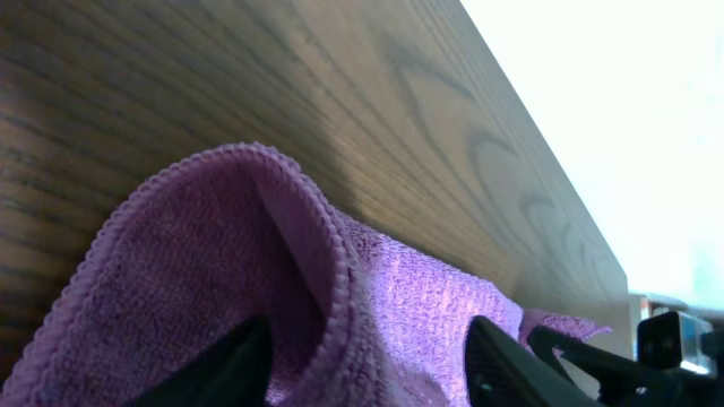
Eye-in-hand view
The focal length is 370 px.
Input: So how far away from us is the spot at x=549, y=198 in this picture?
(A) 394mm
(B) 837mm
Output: A
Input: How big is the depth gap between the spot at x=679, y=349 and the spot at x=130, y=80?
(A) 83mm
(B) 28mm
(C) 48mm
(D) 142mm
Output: D
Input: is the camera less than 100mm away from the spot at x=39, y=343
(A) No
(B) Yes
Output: B
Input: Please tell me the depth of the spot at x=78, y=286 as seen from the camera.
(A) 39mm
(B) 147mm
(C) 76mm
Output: C
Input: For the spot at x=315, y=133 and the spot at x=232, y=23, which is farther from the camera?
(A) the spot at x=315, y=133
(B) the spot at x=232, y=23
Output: A
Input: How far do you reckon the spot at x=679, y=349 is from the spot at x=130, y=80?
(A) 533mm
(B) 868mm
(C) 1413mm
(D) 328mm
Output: D
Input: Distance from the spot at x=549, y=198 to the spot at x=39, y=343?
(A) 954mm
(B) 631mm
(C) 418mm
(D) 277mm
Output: C
